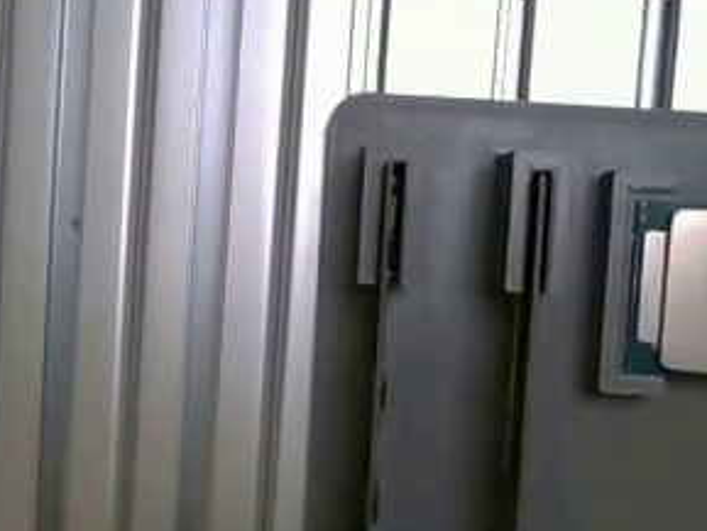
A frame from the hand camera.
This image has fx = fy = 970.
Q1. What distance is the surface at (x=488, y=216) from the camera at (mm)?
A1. 261

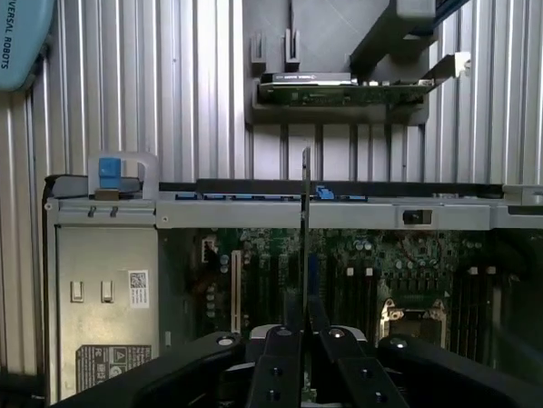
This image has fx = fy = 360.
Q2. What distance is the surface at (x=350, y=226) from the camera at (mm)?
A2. 237

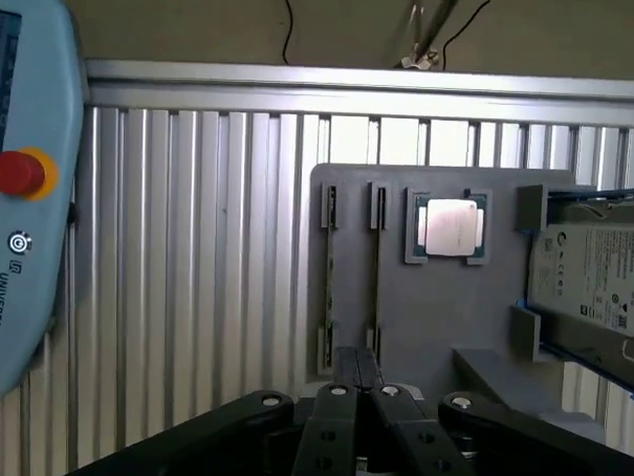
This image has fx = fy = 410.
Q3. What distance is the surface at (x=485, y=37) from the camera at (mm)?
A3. 1159

